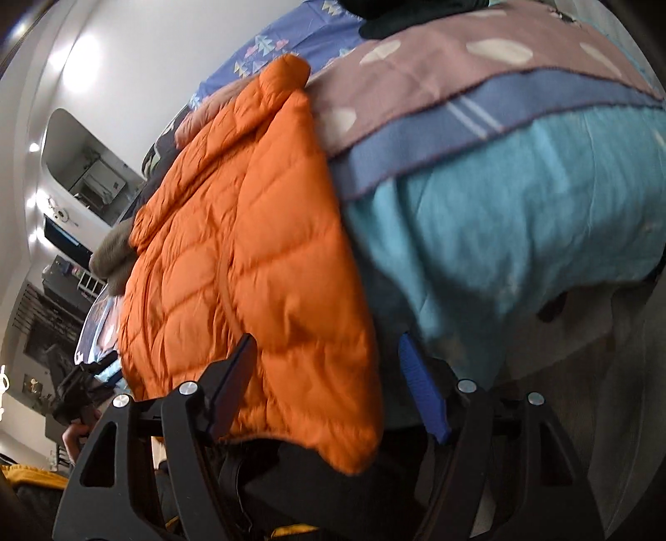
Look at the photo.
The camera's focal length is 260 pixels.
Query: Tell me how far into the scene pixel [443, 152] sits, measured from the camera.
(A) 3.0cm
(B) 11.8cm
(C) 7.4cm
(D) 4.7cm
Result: B
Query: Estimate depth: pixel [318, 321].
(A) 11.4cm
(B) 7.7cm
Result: A
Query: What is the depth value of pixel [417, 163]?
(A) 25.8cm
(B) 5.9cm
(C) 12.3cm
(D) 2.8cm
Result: C
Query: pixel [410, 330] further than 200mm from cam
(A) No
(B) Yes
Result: A
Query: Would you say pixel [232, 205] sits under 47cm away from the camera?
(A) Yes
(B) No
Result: A
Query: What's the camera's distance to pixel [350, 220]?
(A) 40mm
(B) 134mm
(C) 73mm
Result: B
